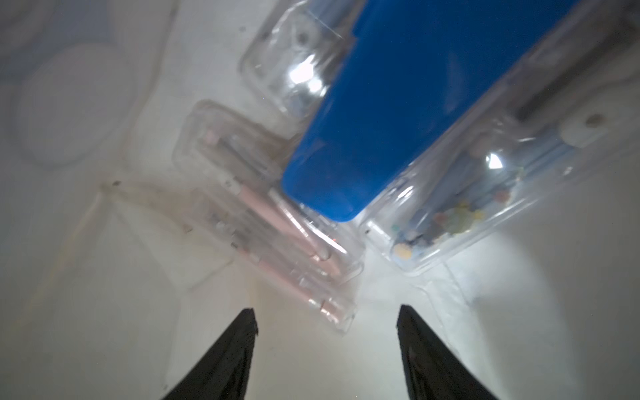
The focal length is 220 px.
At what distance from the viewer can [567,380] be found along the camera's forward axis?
0.13 m

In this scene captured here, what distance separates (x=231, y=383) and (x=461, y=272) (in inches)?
5.37

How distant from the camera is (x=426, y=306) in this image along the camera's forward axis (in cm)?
15.7

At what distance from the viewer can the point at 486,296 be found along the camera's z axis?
13.8cm

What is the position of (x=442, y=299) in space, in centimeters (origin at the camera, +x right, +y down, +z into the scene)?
(8.2, 6.4, 15.1)

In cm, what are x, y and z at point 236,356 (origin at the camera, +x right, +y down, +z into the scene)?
(-2.9, 5.1, 7.8)

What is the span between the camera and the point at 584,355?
121 millimetres

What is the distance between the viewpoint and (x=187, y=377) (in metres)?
0.06

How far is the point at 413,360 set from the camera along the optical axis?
0.280ft

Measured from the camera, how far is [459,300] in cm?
14.5

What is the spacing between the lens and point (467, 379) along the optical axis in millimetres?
62

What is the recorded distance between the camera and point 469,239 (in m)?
0.13

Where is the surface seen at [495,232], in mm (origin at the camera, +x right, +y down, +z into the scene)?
(100, 18, 127)
